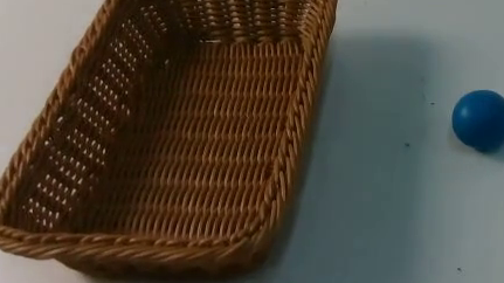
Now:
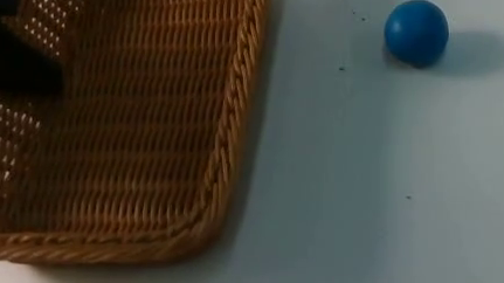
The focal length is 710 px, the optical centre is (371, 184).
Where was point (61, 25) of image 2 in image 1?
[131, 68]
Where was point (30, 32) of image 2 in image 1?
[106, 70]
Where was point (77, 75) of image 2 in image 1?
[143, 113]
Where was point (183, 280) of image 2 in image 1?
out of view
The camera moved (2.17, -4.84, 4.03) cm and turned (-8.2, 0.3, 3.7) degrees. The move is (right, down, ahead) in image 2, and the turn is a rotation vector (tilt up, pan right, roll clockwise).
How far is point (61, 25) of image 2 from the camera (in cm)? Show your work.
Match in image 1: (131, 68)
Lens distortion: small
Without the rotation = (131, 68) rotated by (8.2, -0.3, -3.7) degrees = (108, -23)
Parallax in y = -23 - 25 = -48 px
Pixels from centre = -23 - 184 = -207 px
Depth = (focal length * move down - pixels from centre * move ahead) / parallax = (710 * (-4.84) - (-207) * 4.03) / (-48) = (-3436.4 - (-834.21)) / (-48) = -2602.19 / (-48) = 54.2 cm
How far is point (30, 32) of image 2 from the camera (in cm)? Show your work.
Match in image 1: (106, 70)
Lens distortion: too large to triangulate
Depth by eye ~ 50.7 cm
